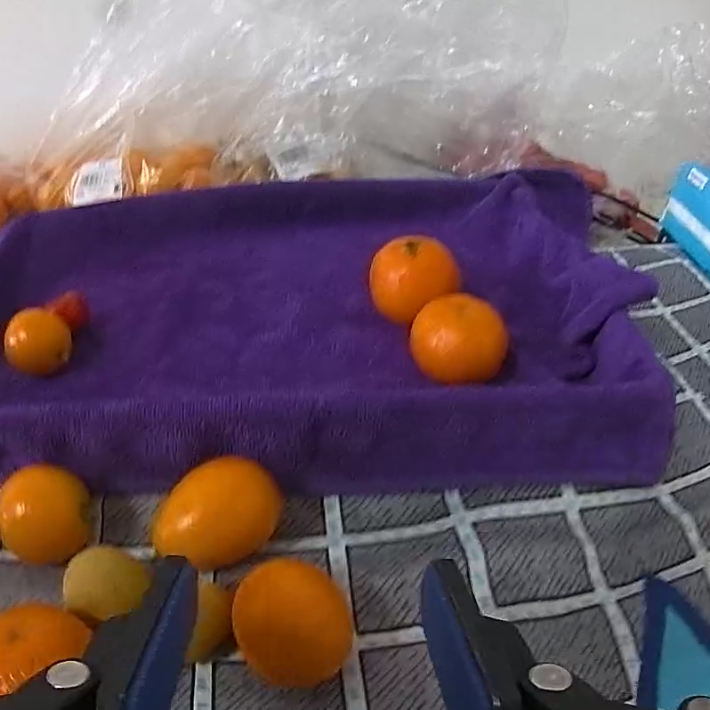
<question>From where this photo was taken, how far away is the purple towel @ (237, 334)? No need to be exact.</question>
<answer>about 253 mm</answer>
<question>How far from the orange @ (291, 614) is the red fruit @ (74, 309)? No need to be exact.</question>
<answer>about 193 mm</answer>
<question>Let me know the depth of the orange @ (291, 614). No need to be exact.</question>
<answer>about 133 mm</answer>
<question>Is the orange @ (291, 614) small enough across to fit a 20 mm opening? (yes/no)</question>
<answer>no</answer>
